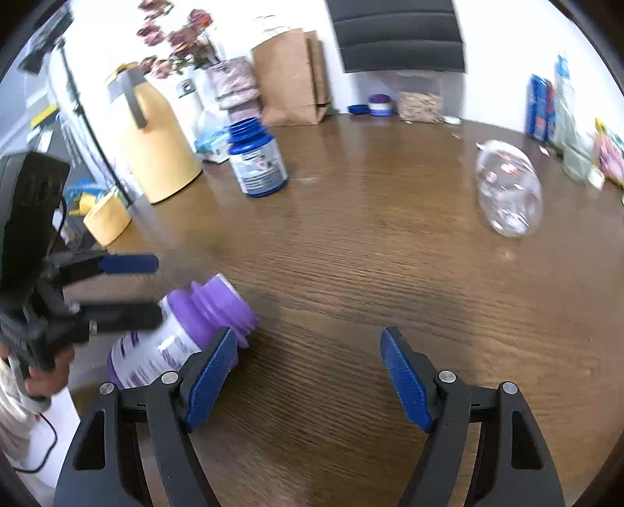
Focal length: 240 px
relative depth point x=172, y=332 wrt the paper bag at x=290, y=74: -33.3 centimetres
